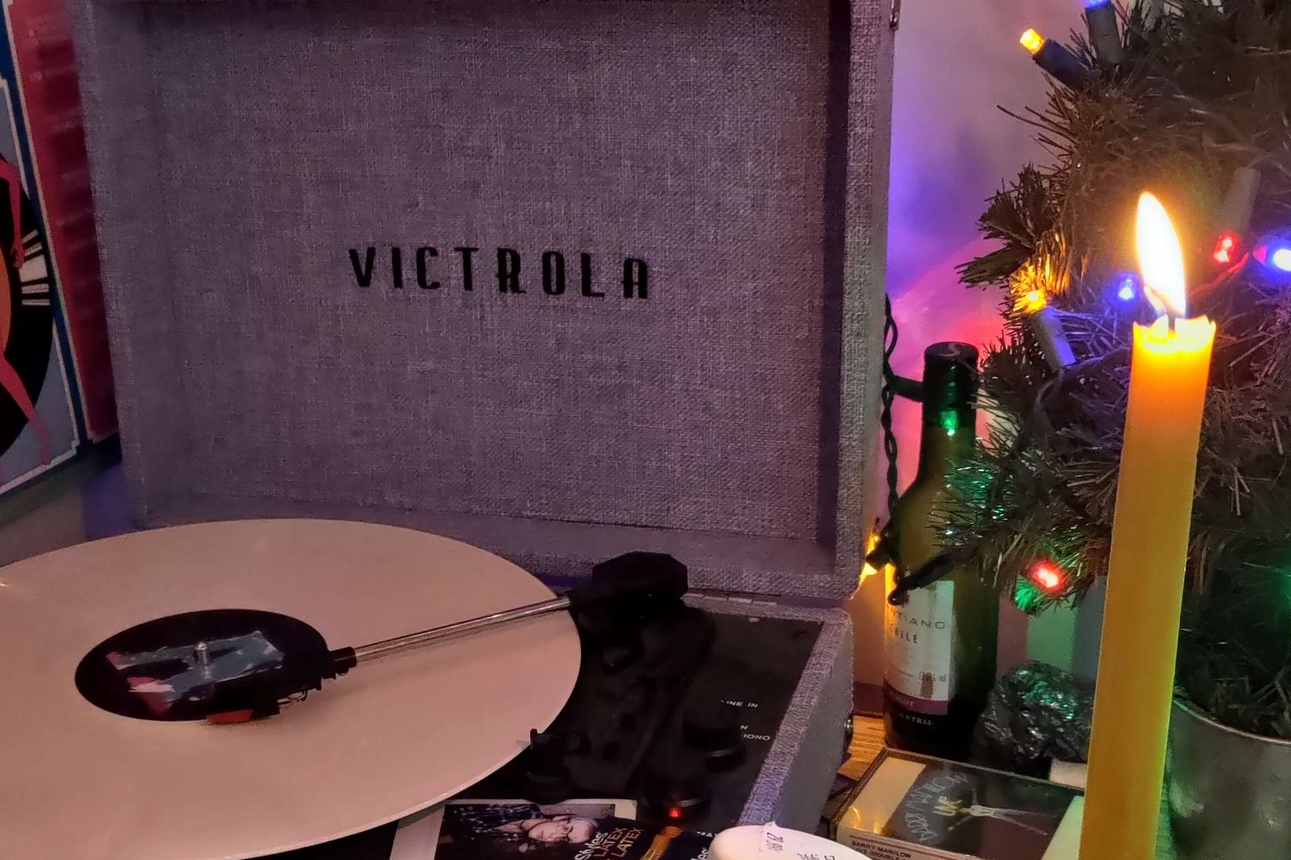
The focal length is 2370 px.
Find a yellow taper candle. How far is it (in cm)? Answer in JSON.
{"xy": [1138, 673], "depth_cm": 62.2}
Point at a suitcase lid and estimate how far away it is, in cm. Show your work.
Pixel: (503, 251)
Opposite edges: (94, 183), (875, 312)
Span in pixels = √((875 − 94)² + (312 − 183)²) = 792 px
Real span ≈ 33.6 cm
Depth = focal length × real span ÷ span in pixels = 2370 × 33.6 ÷ 792 = 100.5 cm
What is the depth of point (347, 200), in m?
1.026
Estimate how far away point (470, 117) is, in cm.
99.1
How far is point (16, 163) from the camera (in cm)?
99.7
